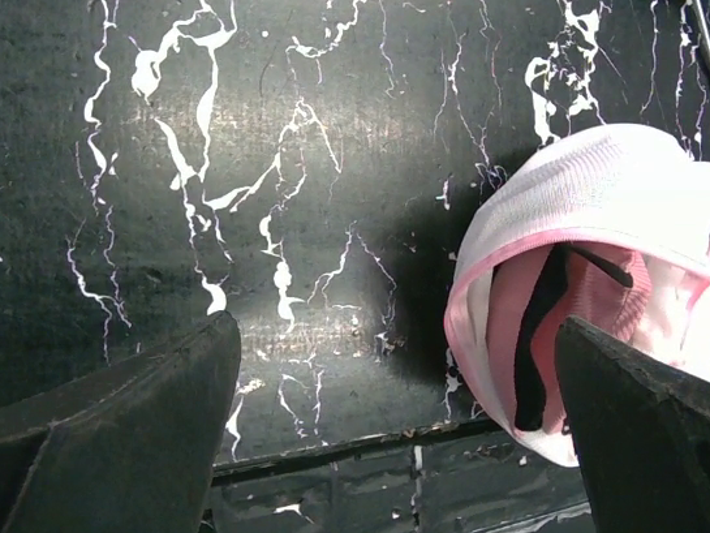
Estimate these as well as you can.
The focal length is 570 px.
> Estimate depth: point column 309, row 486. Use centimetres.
30.2 cm
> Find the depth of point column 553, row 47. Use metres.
0.332 m
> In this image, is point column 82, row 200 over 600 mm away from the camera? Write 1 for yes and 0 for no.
0
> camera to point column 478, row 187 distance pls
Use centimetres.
32.1 cm
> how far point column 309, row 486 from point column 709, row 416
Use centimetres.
25.5 cm
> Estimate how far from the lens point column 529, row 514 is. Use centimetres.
35.5 cm
